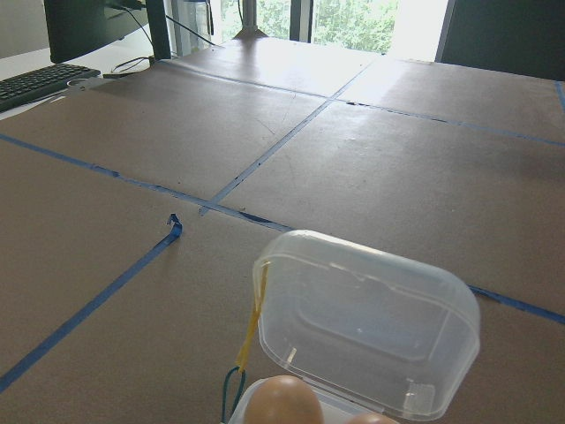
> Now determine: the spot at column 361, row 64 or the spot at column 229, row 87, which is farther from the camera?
The spot at column 361, row 64.
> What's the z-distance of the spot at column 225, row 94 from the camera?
0.753 meters.
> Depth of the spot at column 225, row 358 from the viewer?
0.292 meters.
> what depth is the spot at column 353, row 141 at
0.604 meters.
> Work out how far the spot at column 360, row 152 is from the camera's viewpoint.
0.577 meters.
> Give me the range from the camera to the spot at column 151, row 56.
0.982 meters.
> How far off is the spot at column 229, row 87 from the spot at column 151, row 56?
0.318 meters.
